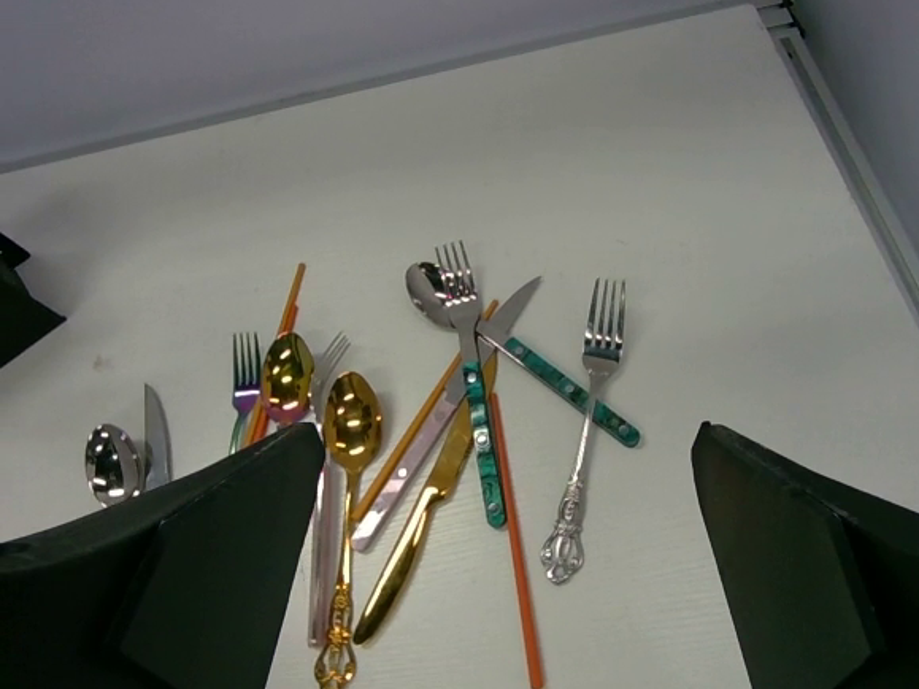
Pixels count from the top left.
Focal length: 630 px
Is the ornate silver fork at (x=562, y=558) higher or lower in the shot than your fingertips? lower
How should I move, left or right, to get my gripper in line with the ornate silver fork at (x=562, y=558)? right
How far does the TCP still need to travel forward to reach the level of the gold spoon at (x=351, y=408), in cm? 16.5
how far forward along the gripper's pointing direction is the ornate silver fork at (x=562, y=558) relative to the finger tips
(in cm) 7.3
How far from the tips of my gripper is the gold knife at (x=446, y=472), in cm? 27.5
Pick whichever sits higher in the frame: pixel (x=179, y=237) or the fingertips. pixel (x=179, y=237)
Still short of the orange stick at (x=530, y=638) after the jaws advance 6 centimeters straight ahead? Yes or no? no
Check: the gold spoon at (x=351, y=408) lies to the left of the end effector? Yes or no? yes
